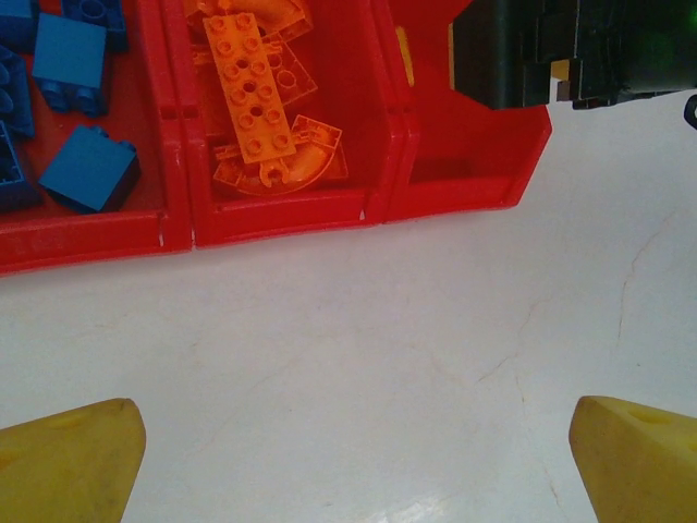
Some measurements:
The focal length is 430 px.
How far is the tray @ (x=272, y=223) from the spot at (x=195, y=259) in cm? Just the number.
5.8
How far is the spot at (x=89, y=393) from the spot at (x=59, y=44) in cm? Just the number.
19.0
How far is the spot at (x=305, y=333) from the spot at (x=481, y=489) in cm? Just the number.
17.4
How far is the spot at (x=284, y=132) from the spot at (x=515, y=213) in cm? Just the number.
22.2
Check whether the spot at (x=305, y=333) lies at a greater depth than the spot at (x=89, y=393).
Yes.
